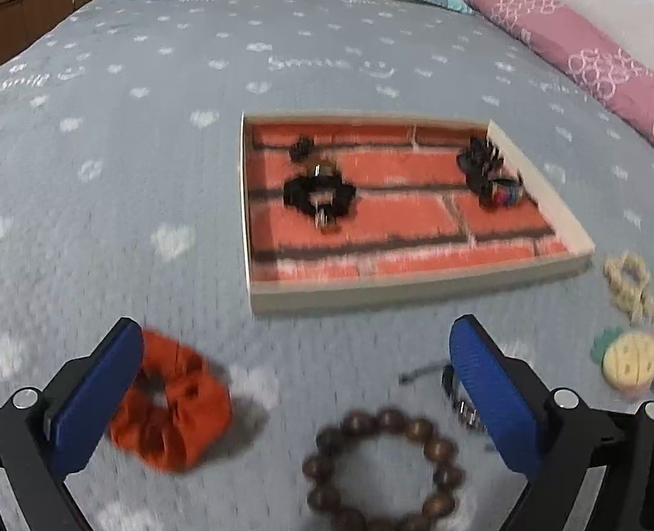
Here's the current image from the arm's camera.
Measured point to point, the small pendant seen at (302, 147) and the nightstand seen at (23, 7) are 1.766 m apart.
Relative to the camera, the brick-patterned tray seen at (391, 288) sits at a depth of 0.261 m.
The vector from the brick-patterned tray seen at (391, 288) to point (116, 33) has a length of 0.937 m.
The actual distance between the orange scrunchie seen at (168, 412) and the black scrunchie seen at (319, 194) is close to 0.231 m.
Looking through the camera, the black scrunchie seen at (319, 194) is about 0.343 m away.
